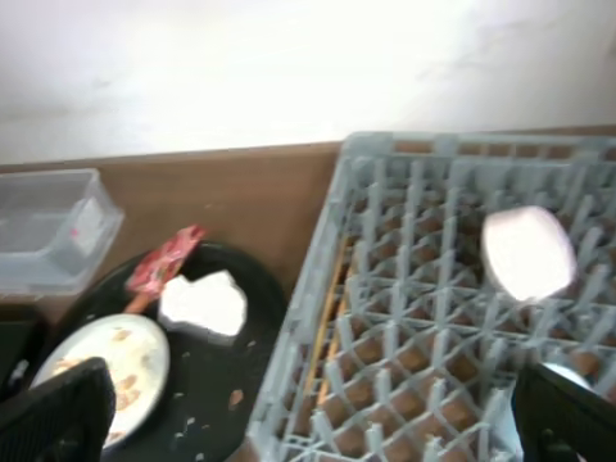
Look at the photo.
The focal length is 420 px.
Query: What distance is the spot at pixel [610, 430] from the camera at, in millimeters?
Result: I'd say 65 millimeters.
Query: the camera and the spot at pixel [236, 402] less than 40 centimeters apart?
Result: no
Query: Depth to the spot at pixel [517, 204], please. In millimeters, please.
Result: That's 620 millimeters.
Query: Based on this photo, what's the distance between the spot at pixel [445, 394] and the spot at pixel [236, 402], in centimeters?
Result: Approximately 25.0 centimeters.
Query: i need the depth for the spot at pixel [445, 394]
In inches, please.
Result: I'd estimate 18.5 inches.
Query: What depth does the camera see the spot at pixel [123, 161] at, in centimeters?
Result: That's 91.3 centimeters.
